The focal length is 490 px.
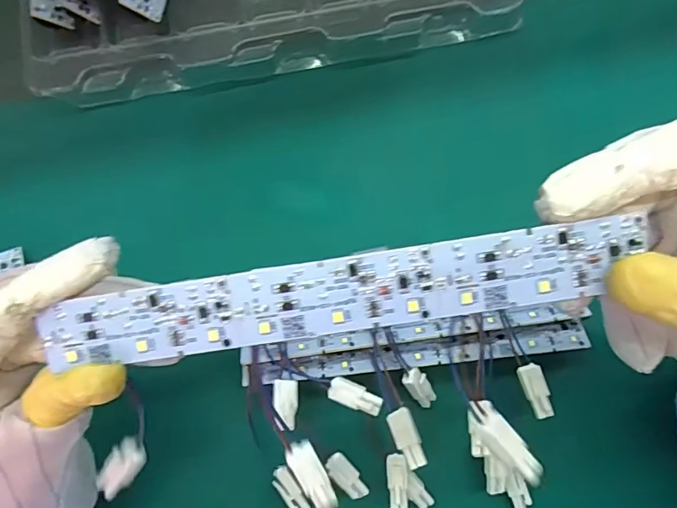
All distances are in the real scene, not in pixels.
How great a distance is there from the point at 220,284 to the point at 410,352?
149 mm

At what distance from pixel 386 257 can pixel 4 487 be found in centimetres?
15.2

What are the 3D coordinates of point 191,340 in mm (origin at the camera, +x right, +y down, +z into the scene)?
(-47, 28, 156)

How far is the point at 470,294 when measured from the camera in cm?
15.1

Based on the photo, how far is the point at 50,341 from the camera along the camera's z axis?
157 mm

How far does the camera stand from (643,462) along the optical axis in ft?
0.86

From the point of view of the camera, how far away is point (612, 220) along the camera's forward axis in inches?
5.77

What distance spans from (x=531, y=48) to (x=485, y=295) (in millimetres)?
241

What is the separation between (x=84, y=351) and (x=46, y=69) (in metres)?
0.24

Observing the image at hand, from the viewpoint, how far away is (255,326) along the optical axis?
15.5 centimetres

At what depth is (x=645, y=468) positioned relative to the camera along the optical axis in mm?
261

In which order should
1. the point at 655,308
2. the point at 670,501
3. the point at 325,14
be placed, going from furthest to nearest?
the point at 325,14, the point at 670,501, the point at 655,308

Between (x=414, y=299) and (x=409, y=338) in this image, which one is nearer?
(x=414, y=299)

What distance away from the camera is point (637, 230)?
147 mm

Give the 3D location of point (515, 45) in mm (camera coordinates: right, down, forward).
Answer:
(117, -138, 321)

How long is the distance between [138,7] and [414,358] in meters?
0.27

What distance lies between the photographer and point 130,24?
0.32 meters

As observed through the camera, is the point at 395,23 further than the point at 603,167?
Yes

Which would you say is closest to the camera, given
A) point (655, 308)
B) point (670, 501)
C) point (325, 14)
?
point (655, 308)

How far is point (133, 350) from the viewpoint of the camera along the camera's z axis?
15.7 cm

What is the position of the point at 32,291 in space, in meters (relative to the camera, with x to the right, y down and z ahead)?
(-0.093, 0.012, 0.148)

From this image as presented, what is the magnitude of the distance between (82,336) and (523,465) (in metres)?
0.16

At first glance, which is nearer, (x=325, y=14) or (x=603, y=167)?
(x=603, y=167)
